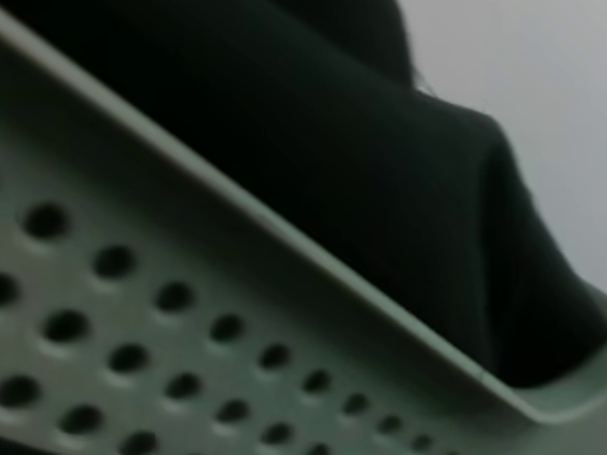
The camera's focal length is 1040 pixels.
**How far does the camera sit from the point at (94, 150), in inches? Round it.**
5 in or so.

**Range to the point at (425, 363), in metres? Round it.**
About 0.17 m from the camera.

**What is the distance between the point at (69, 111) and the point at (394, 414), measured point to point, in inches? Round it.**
Roughly 3 in in a straight line.

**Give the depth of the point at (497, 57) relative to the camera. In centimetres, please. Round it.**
Estimated at 46 cm.

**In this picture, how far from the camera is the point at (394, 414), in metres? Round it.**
Somewhere near 0.17 m.

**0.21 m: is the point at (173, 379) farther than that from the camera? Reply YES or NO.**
NO

